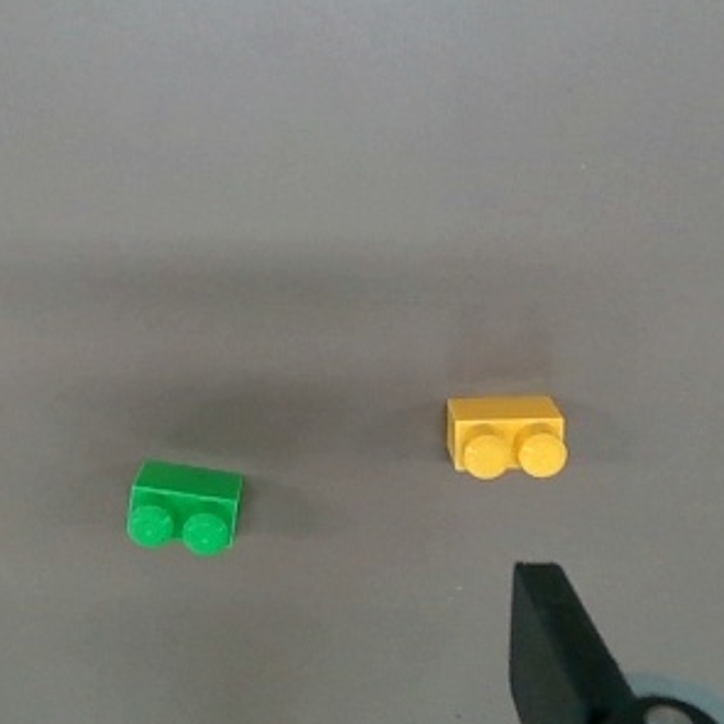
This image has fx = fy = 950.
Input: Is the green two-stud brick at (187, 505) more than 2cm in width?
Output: yes
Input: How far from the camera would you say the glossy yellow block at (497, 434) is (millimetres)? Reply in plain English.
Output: Along the camera's viewing axis, the glossy yellow block at (497, 434) is 537mm out.
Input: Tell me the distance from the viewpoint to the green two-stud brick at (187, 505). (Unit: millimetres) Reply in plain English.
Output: The green two-stud brick at (187, 505) has a depth from the camera of 547mm.
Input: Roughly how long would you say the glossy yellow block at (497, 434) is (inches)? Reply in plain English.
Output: Along its longest axis, the glossy yellow block at (497, 434) measures 2.5in.
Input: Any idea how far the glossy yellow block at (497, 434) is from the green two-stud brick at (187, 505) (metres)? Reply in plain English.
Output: The distance of the glossy yellow block at (497, 434) from the green two-stud brick at (187, 505) is about 0.183m.
